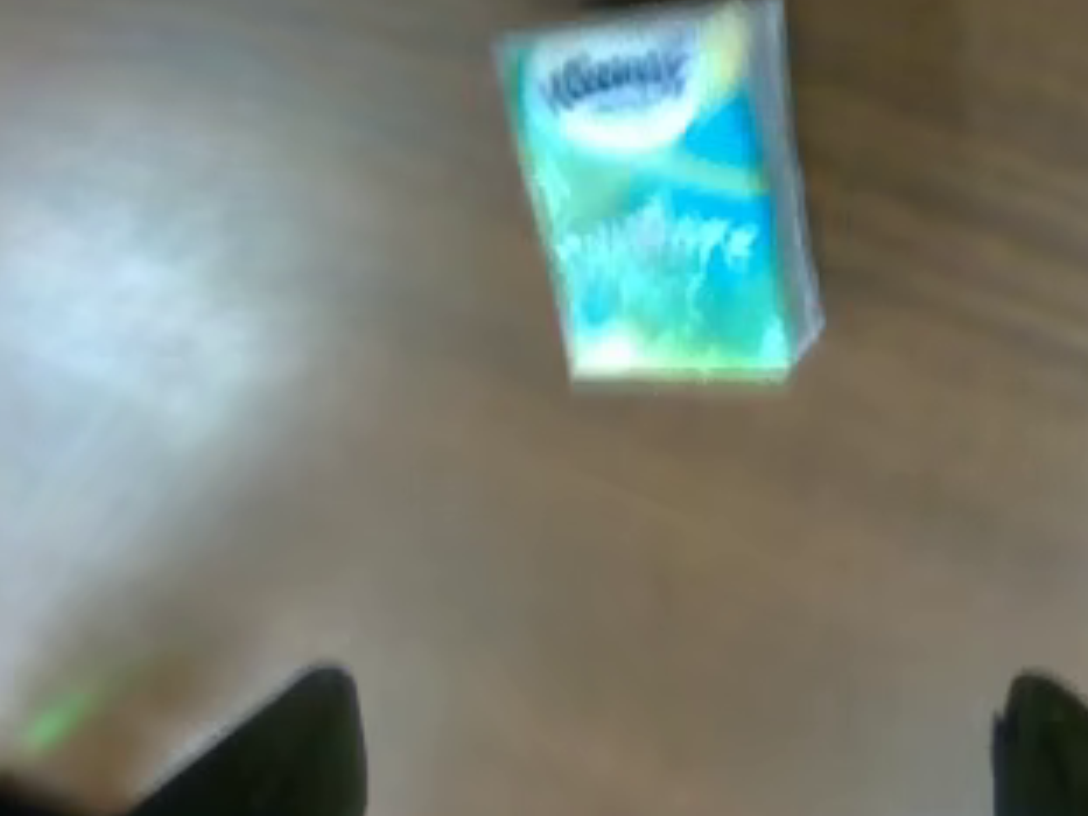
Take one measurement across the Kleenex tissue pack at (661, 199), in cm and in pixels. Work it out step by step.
Physical size ≈ 7.5 cm
Endpoints: (638, 11), (684, 379)
Size in pixels = √((684 - 638)² + (379 - 11)²) = 371 px
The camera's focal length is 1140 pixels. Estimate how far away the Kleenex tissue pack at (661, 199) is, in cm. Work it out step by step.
Depth = focal length · physical size / size in pixels = 1140 · 7.5 / 371 = 23.0 cm
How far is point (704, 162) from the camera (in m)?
0.218
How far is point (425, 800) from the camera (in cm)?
36.0
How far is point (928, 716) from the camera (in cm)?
28.7
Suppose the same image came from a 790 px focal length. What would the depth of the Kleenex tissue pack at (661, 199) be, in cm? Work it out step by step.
Depth = focal length · physical size / size in pixels = 790 · 7.5 / 371 = 16.0 cm
